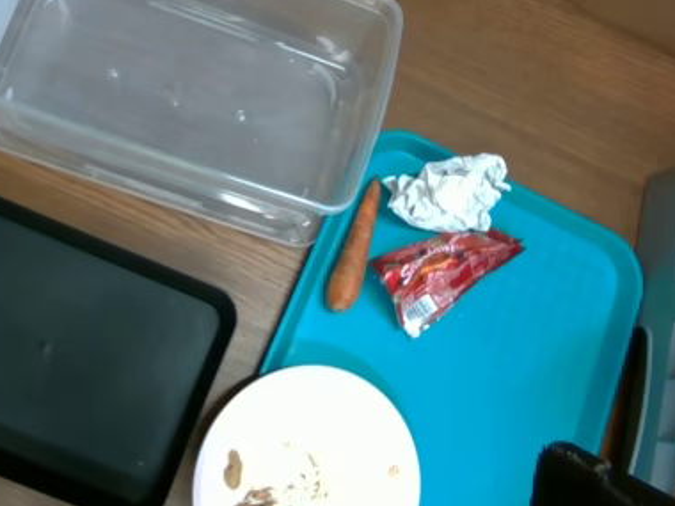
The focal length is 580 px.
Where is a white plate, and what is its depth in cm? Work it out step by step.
Position in the image: (308, 411)
Edge pixels: (196, 472), (418, 472)
Apparent size = 418 - 196 = 222 px
Actual size ≈ 18.1 cm
Distance from the camera = focal length × actual size / apparent size = 580 × 18.1 / 222 = 47.3 cm
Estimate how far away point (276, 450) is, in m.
0.46
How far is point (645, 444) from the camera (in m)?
0.48
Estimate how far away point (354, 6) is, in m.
0.45
